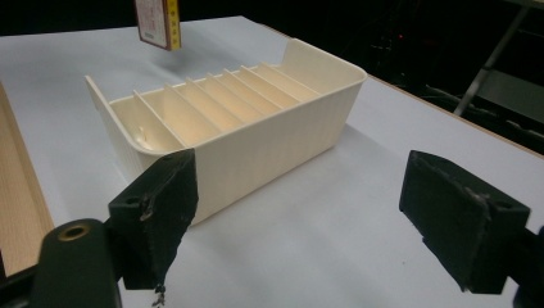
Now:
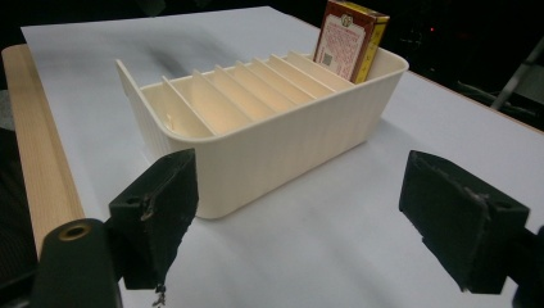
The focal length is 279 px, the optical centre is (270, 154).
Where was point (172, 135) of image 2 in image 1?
[141, 149]
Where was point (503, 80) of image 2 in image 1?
[467, 83]
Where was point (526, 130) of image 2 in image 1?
[478, 131]
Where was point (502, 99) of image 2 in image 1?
[465, 102]
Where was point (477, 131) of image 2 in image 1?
[436, 134]
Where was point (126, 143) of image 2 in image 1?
[98, 156]
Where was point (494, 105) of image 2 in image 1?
[458, 109]
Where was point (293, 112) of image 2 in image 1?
[256, 123]
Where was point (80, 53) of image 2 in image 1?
[48, 65]
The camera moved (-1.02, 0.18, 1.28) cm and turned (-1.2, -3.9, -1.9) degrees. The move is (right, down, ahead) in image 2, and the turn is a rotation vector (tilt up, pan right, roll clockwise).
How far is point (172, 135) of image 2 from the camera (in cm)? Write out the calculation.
Match in image 1: (141, 149)
Lens distortion: small
Without the rotation = (141, 149) rotated by (1.2, 3.9, 1.9) degrees = (164, 140)
Parallax in x = 164 − 172 = -8 px, too small to triangulate
Estimated depth ≈ 15.3 cm
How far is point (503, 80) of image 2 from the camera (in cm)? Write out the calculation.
Match in image 1: (467, 83)
Lens distortion: small
Without the rotation = (467, 83) rotated by (1.2, 3.9, 1.9) degrees = (501, 80)
Parallax in x = 501 − 503 = -2 px, too small to triangulate
Estimated depth ≈ 150.0 cm
